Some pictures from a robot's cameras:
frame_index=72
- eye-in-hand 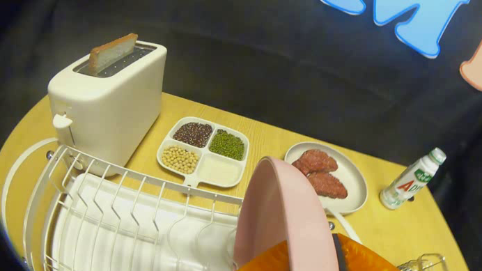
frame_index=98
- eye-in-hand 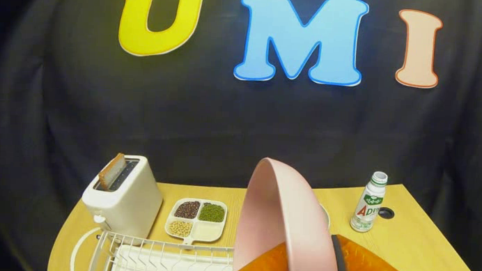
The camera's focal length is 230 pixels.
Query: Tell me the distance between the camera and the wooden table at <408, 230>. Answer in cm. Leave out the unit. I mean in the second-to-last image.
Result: 38.1
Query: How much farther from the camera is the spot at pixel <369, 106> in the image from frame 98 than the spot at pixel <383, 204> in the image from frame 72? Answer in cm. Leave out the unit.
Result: 14.8
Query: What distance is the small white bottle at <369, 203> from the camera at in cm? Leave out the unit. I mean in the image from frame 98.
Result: 44.2
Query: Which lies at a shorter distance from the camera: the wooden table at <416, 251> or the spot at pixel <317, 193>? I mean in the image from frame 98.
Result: wooden table at <416, 251>
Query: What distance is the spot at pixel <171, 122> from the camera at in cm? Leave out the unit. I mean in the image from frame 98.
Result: 68.3
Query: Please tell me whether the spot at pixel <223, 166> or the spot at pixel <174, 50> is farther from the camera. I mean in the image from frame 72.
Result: spot at pixel <174, 50>
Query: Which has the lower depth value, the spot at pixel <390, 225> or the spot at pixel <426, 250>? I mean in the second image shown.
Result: spot at pixel <426, 250>
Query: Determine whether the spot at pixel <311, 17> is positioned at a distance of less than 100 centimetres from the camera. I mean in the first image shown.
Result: yes
